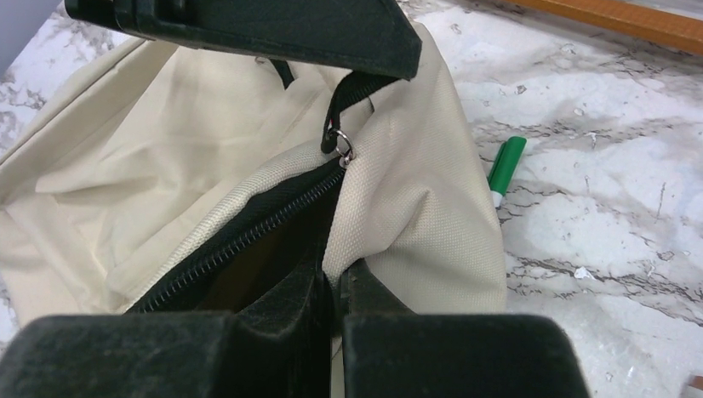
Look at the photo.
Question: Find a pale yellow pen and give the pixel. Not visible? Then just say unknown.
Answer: unknown

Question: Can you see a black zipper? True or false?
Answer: true

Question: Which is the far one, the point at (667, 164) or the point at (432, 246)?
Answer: The point at (667, 164), by depth.

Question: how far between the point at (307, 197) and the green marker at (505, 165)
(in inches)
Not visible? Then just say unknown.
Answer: Roughly 6.6 inches.

